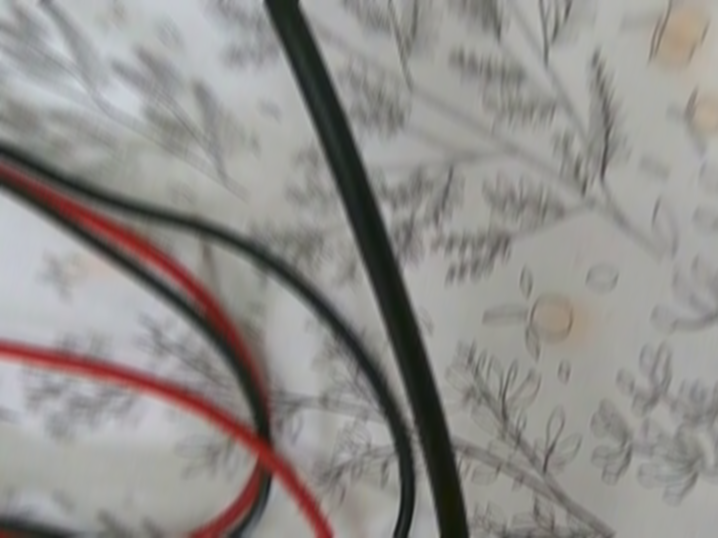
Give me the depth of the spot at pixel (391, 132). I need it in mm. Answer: 173
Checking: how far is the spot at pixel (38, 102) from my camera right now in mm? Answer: 188
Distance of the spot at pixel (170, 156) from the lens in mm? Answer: 182
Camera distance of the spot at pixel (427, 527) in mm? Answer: 166
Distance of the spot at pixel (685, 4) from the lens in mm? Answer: 163
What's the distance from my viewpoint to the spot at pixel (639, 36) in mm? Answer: 165
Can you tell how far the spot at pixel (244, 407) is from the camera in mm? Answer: 175
